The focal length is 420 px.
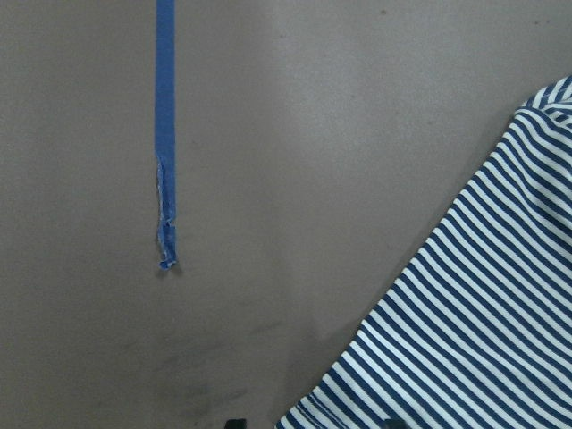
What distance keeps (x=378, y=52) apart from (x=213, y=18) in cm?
9.2

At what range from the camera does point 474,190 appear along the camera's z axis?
0.683 feet

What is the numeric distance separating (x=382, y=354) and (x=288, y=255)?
0.199 feet

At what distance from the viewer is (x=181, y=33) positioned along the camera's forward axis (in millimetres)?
223

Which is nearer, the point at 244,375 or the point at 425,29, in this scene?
the point at 244,375

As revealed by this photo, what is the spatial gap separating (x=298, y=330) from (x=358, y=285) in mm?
35

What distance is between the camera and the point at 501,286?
0.643 feet

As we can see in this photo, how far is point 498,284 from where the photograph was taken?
19.6 cm

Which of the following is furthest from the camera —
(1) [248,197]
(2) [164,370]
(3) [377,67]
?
(3) [377,67]

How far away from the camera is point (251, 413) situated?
0.177m

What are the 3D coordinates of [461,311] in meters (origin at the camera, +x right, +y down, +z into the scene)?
(0.081, 0.044, 0.192)

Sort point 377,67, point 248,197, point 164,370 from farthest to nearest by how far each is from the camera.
point 377,67 > point 248,197 > point 164,370

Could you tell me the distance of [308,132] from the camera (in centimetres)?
21.2

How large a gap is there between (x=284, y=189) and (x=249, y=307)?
59mm

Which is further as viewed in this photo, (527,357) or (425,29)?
(425,29)

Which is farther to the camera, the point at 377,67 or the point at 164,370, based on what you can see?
the point at 377,67

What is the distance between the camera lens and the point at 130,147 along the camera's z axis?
0.205m

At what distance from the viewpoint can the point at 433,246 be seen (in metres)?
0.199

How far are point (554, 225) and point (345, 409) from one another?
135mm

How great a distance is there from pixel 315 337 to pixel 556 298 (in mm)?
115

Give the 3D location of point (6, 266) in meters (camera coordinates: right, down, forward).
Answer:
(-0.126, 0.022, 0.186)

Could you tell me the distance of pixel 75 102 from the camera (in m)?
0.209

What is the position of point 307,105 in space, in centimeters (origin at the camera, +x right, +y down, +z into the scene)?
(1.1, -5.8, 21.6)
